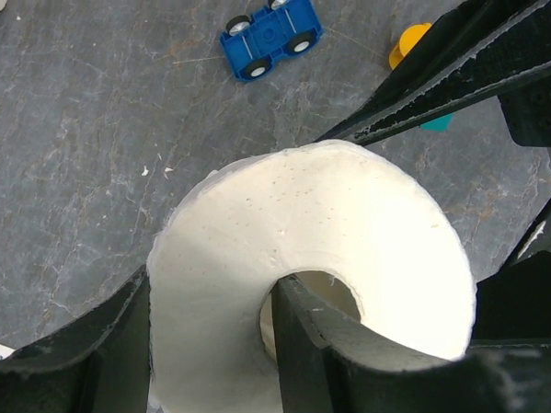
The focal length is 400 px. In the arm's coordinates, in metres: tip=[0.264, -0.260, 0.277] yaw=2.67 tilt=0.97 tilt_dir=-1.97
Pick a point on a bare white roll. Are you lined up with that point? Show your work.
Bare white roll: at (341, 221)
Where the gripper would land if it went straight down: (217, 271)
Offset right in the image ≈ 0.042 m
Offset up in the image ≈ 0.017 m
Image right, in the arm's axes = (cos(yaw), sin(yaw)) = (cos(2.67), sin(2.67)) = (-0.891, 0.454)
Image up, in the arm's axes = (-sin(yaw), cos(yaw)) = (-0.454, -0.891)
Move = offset right * image right + offset up * image up = 0.042 * (-0.891, 0.454) + 0.017 * (-0.454, -0.891) = (-0.045, 0.004) m
Goal = tip + move = (0.264, -0.260) + (-0.045, 0.004) = (0.219, -0.256) m
Length of the move = sqrt((-0.045)^2 + 0.004^2) = 0.045 m
Lined up (within 0.02 m)? 0.045 >= 0.02, so no
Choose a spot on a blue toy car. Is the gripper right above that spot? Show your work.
Blue toy car: at (270, 37)
Where the gripper would land if it went straight down: (217, 271)
Offset right in the image ≈ 0.027 m
Offset up in the image ≈ 0.225 m
Image right, in the arm's axes = (cos(yaw), sin(yaw)) = (cos(2.67), sin(2.67)) = (-0.891, 0.454)
Image up, in the arm's axes = (-sin(yaw), cos(yaw)) = (-0.454, -0.891)
Move = offset right * image right + offset up * image up = 0.027 * (-0.891, 0.454) + 0.225 * (-0.454, -0.891) = (-0.126, -0.188) m
Goal = tip + move = (0.264, -0.260) + (-0.126, -0.188) = (0.138, -0.448) m
Length of the move = sqrt((-0.126)^2 + (-0.188)^2) = 0.226 m
Lined up (within 0.02 m)? 0.226 >= 0.02, so no
